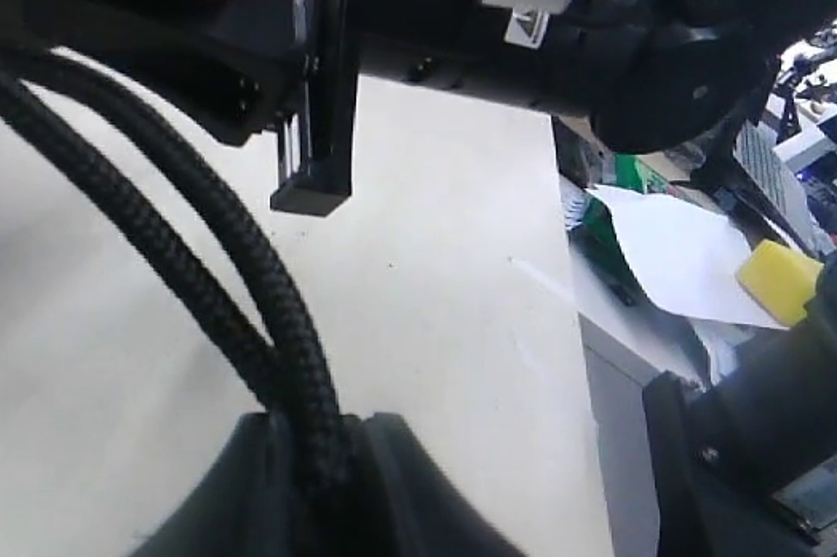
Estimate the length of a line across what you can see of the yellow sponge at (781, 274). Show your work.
Physical size: about 8.3 cm
Endpoints: (763, 308), (795, 250)
Size in pixels = sqrt((795 - 763)^2 + (308 - 250)^2) = 66 px
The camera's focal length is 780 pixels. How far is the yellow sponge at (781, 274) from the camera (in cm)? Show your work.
Depth = focal length * physical size / size in pixels = 780 * 8.3 / 66 = 98.1 cm
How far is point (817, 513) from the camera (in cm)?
45.1
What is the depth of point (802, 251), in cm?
117.7
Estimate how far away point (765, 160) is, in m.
1.301
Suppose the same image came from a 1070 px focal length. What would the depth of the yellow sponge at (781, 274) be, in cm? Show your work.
Depth = focal length * physical size / size in pixels = 1070 * 8.3 / 66 = 134.6 cm
